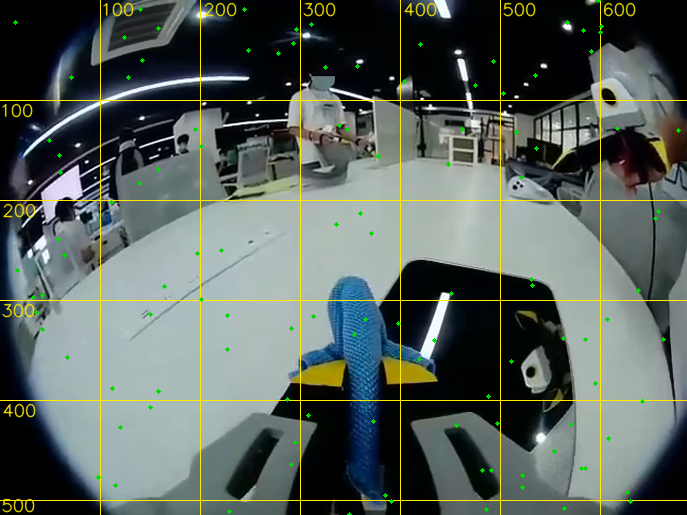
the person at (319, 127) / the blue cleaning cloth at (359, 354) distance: 64.9 inches
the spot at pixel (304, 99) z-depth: 49.6 inches
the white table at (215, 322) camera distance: 7.0 inches
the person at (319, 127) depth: 54.6 inches
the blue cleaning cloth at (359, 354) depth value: 4.0 inches
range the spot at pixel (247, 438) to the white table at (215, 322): 6.5 inches
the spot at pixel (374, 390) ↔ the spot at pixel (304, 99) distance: 67.7 inches
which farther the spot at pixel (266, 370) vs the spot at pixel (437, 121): the spot at pixel (437, 121)
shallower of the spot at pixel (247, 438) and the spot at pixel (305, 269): the spot at pixel (247, 438)
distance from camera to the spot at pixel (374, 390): 3.4 inches
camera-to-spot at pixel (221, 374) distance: 5.0 inches
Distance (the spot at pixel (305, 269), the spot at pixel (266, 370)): 5.2 inches
